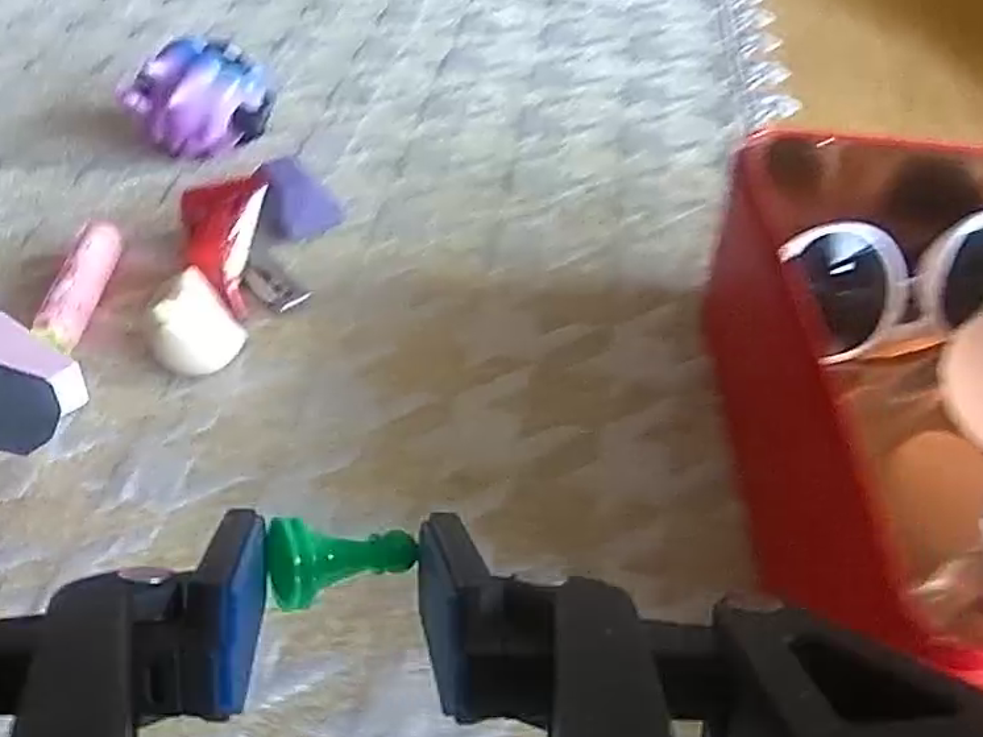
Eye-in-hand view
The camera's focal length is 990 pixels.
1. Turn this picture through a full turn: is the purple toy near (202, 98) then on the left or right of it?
Left.
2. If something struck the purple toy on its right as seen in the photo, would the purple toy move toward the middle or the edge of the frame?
The edge.
